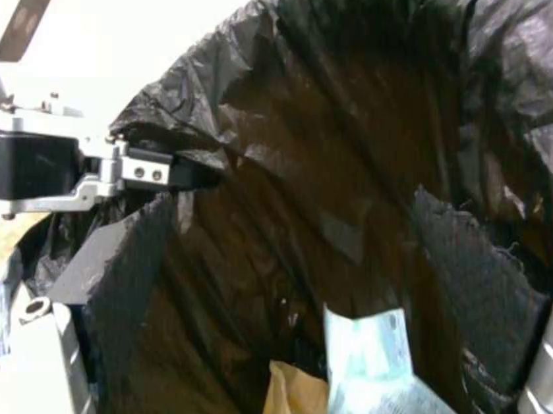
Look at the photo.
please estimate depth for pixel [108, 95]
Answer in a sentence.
The distance from the camera to pixel [108, 95] is 74.4 centimeters.
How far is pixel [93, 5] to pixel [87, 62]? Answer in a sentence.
The real-world distance between pixel [93, 5] and pixel [87, 62] is approximately 9.0 centimeters.
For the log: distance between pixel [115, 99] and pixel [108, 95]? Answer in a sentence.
The straight-line distance between pixel [115, 99] and pixel [108, 95] is 1.8 centimeters.
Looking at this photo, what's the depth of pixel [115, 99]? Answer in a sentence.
Looking through the camera, pixel [115, 99] is about 75.9 centimeters away.
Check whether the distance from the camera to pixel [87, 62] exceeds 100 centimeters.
No
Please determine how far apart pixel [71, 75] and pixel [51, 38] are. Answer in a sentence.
The direct distance between pixel [71, 75] and pixel [51, 38] works out to 6.4 centimeters.
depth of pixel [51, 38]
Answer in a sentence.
Looking through the camera, pixel [51, 38] is about 62.4 centimeters away.
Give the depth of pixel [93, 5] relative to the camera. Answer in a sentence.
The z-distance from the camera to pixel [93, 5] is 65.9 centimeters.
